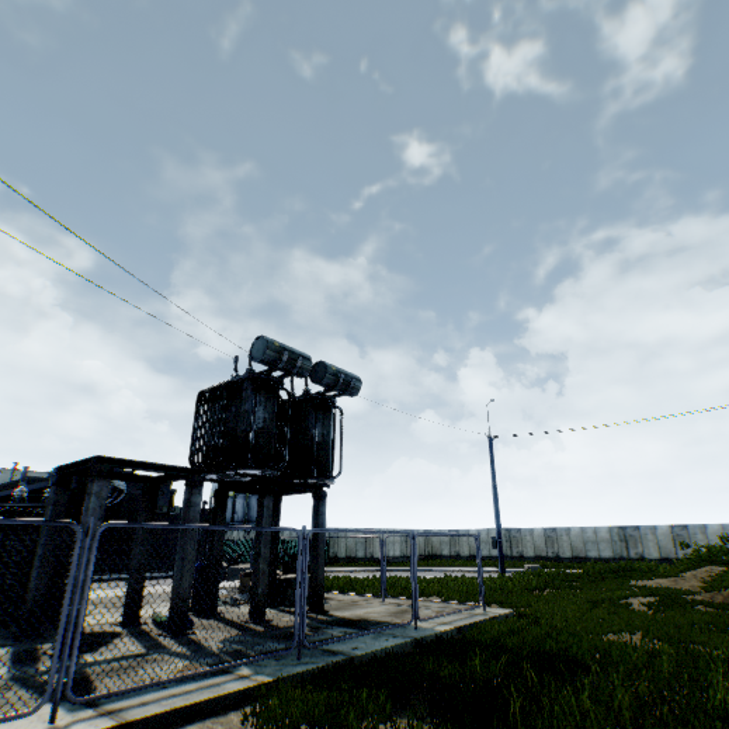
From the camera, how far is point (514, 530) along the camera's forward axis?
153 feet

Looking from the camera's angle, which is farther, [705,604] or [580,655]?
[705,604]

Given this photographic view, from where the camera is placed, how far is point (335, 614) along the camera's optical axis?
12.3m

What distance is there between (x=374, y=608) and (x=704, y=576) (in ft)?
37.6

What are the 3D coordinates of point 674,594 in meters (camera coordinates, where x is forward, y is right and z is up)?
(13.37, 9.60, -7.23)

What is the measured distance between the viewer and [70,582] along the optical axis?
532 cm

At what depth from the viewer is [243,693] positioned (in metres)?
6.01

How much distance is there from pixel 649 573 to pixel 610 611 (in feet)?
20.6

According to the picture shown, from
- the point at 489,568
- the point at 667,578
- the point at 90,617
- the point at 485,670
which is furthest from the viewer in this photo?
the point at 489,568

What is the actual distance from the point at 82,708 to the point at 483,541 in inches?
1919

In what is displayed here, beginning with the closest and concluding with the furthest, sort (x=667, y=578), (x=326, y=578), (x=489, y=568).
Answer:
(x=667, y=578) → (x=326, y=578) → (x=489, y=568)

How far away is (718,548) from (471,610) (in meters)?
10.1

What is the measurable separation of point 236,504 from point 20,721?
6698 cm

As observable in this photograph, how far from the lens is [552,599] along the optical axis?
14140 millimetres

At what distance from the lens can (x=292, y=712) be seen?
16.7 ft

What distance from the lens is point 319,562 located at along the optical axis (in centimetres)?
1316

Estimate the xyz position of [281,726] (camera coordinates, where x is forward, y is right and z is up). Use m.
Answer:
(4.87, -0.94, -4.16)

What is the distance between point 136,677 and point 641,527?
148ft

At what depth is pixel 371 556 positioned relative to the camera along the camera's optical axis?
43806mm

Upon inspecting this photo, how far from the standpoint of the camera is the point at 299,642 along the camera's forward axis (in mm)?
7594

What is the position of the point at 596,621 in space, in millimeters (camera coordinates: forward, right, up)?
(10360, 5566, -6257)

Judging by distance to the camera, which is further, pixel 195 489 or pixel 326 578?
pixel 326 578

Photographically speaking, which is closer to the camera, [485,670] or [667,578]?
[485,670]
